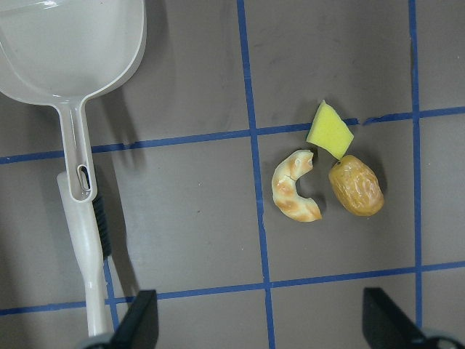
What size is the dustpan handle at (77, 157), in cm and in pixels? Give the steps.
Physical size ≈ 12.6 cm
Edges: (70, 101), (84, 202)
Size in pixels = √((84 − 70)² + (202 − 101)²) = 102 px
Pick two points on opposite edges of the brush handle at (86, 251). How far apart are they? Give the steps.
Physical size ≈ 3.5 cm
Edges: (75, 254), (101, 249)
Size in pixels = √((101 − 75)² + (254 − 249)²) = 26 px
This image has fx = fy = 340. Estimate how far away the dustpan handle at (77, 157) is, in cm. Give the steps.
Distance = focal length × physical size / size in pixels = 340 × 12.6 / 102 = 42.0 cm
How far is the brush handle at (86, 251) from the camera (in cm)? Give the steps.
Distance = focal length × physical size / size in pixels = 340 × 3.5 / 26 = 45.8 cm
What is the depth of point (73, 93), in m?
0.473
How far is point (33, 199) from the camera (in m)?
0.501
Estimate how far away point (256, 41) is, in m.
0.470
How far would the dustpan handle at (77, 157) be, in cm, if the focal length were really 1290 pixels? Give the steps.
Distance = focal length × physical size / size in pixels = 1290 × 12.6 / 102 = 159.4 cm
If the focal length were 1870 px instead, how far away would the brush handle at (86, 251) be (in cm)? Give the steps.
Distance = focal length × physical size / size in pixels = 1870 × 3.5 / 26 = 251.7 cm
